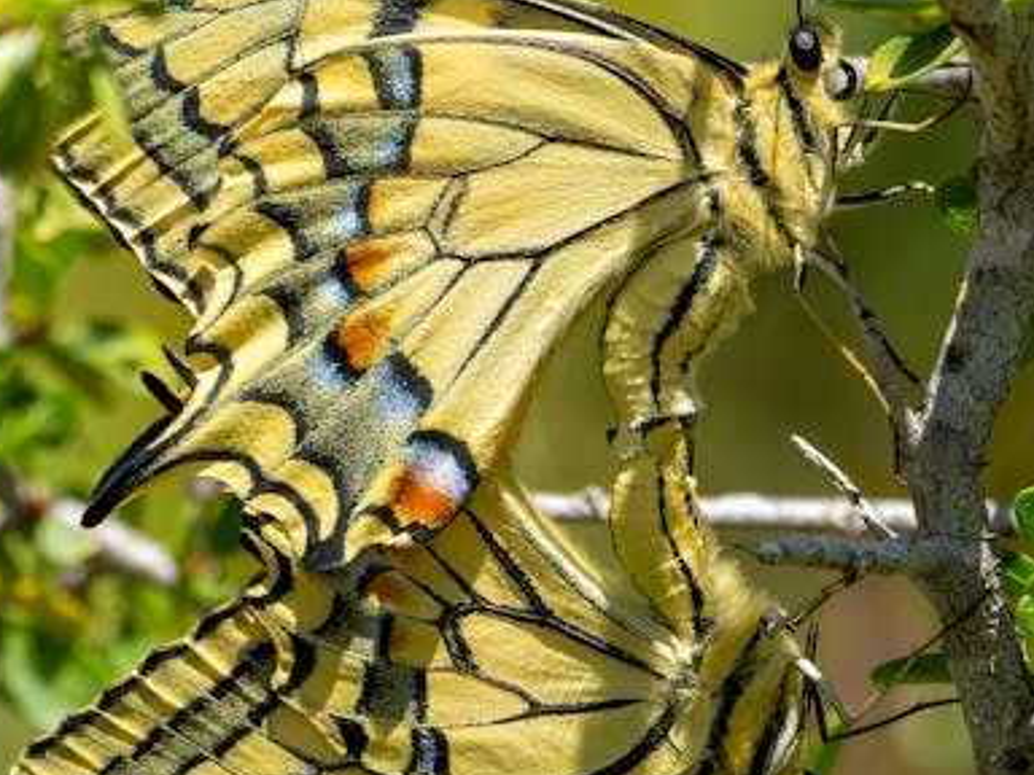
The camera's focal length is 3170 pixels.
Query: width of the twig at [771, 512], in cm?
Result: 0.2
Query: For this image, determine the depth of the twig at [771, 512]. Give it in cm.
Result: 19.4
